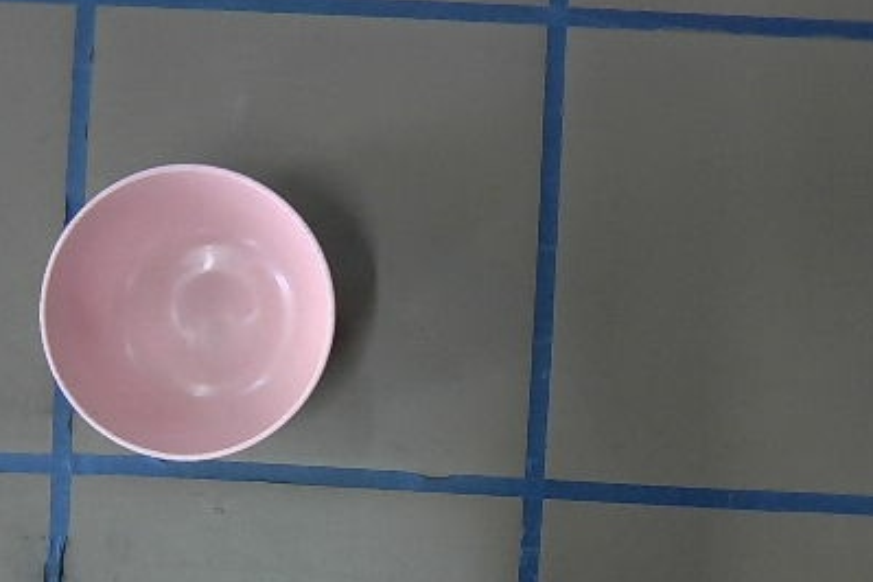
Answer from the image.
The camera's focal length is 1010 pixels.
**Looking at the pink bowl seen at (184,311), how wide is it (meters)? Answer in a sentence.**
The pink bowl seen at (184,311) measures 0.134 m across.

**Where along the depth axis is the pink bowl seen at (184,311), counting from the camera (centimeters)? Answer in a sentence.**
Measured from the camera, the pink bowl seen at (184,311) is 51.1 cm away.

